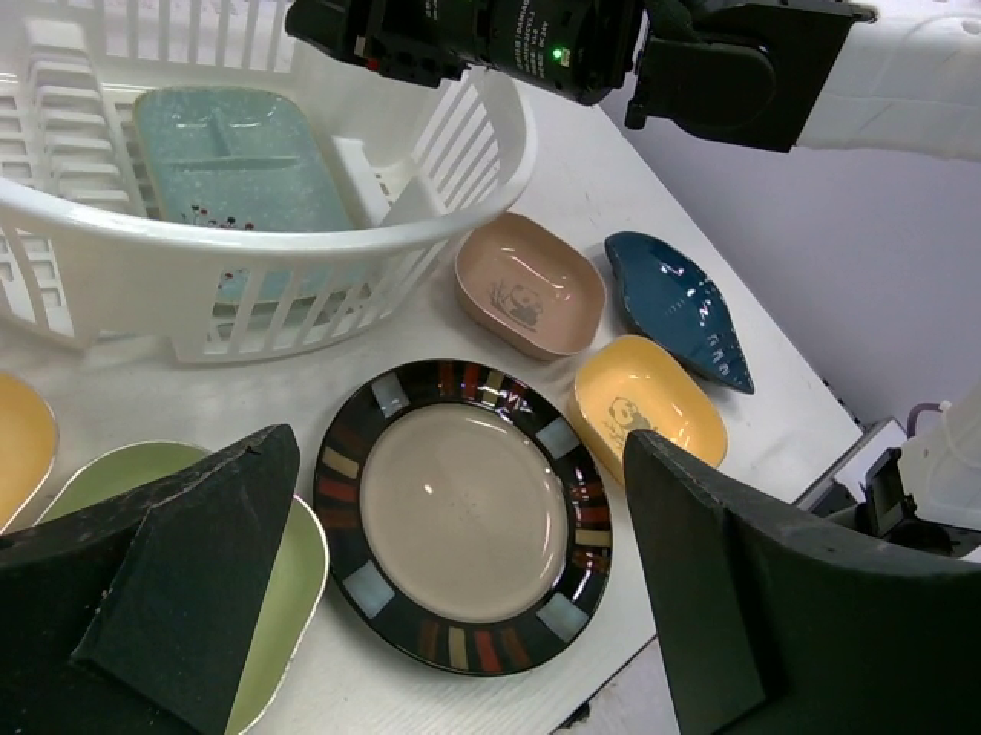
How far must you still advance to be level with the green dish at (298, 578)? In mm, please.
47 millimeters

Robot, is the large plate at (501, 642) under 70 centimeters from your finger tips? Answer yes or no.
yes

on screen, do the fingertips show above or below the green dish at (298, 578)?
above

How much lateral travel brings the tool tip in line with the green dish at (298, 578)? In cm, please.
10.1 centimeters left

